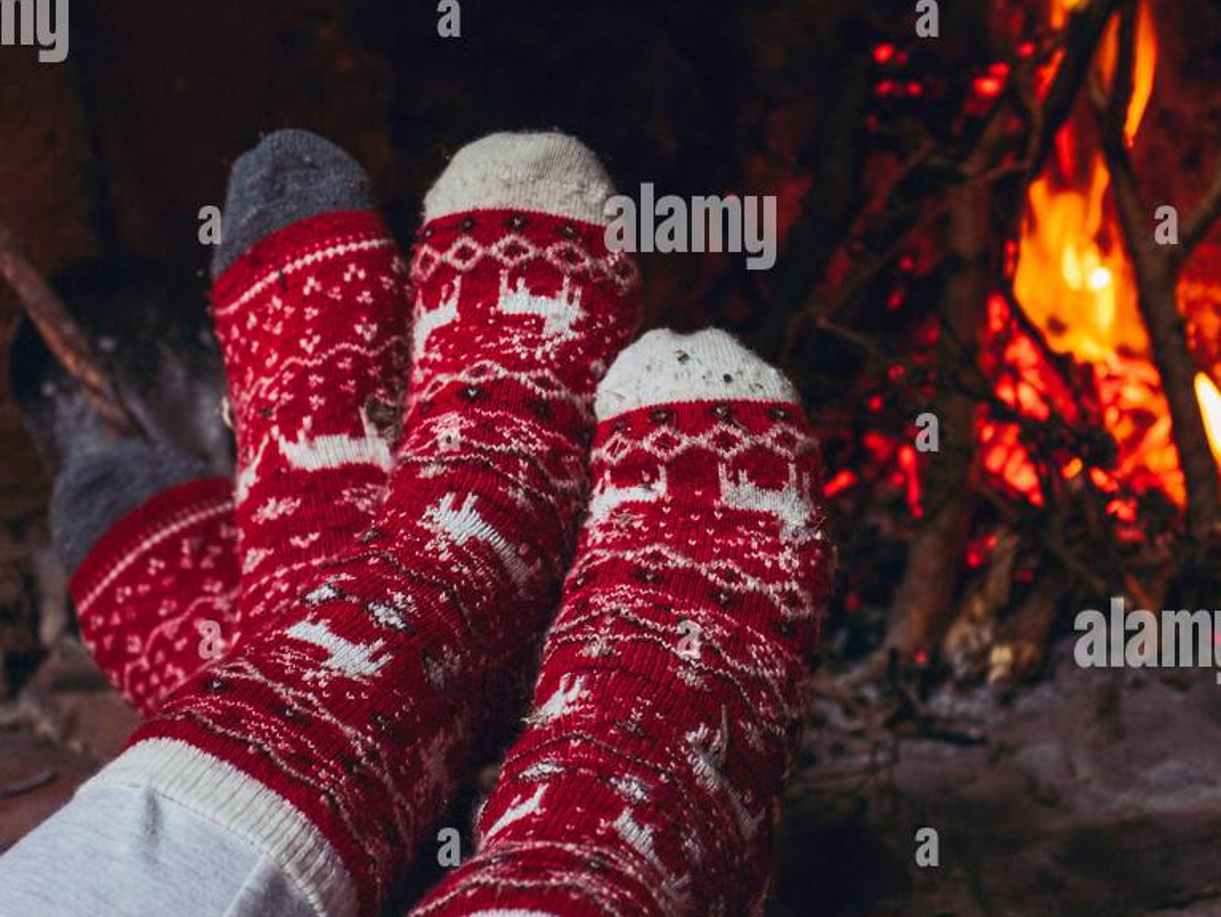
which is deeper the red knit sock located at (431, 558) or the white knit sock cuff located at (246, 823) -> the red knit sock
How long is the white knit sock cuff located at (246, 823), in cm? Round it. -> 9 cm
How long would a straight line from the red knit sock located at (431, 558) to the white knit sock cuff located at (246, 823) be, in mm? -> 175 mm
